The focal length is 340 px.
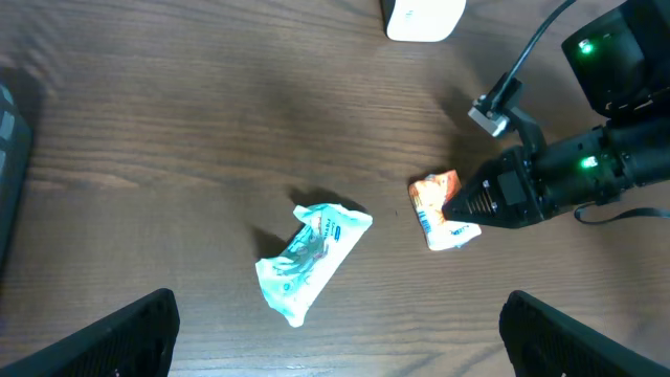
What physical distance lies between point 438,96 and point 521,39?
18.0cm

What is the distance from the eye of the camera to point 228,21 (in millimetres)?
388

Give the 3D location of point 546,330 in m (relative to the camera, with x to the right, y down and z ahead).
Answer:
(0.047, 0.032, 0.076)

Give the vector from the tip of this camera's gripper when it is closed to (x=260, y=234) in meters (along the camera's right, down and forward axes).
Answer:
(-0.076, 0.010, 0.238)

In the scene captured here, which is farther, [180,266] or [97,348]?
[180,266]

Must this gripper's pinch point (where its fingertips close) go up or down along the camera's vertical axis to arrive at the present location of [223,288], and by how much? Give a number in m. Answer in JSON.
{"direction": "down", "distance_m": 0.058}

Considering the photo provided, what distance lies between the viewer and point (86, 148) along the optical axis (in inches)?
12.59

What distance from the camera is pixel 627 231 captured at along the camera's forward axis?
43.2 cm

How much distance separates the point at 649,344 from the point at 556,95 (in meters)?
0.326

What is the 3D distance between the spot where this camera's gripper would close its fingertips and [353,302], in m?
0.254

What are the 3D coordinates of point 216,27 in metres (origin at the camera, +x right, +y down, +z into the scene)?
(-0.139, -0.183, 0.383)

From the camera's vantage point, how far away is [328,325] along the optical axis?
32.5 centimetres

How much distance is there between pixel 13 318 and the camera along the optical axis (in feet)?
0.899

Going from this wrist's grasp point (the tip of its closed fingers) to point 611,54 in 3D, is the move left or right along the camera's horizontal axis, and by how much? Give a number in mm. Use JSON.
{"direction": "right", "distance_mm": 189}

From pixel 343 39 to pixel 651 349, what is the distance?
1.695 ft

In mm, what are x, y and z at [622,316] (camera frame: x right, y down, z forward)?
(336, 151, 398)

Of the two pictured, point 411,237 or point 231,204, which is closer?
point 231,204

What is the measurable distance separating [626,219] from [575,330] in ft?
1.608

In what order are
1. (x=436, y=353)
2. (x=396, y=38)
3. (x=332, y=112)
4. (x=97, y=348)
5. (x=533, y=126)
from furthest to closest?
1. (x=396, y=38)
2. (x=332, y=112)
3. (x=436, y=353)
4. (x=533, y=126)
5. (x=97, y=348)

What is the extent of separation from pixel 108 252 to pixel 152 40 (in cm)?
22.6

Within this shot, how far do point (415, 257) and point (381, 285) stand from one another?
4.8 cm

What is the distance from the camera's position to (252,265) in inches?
12.77

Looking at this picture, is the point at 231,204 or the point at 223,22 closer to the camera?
the point at 231,204

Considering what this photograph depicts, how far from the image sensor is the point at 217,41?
379 millimetres

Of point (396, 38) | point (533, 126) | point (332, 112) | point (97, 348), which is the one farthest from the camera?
point (396, 38)

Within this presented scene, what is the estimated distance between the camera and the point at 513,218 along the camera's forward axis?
293mm

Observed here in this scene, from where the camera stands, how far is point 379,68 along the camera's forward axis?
0.416 meters
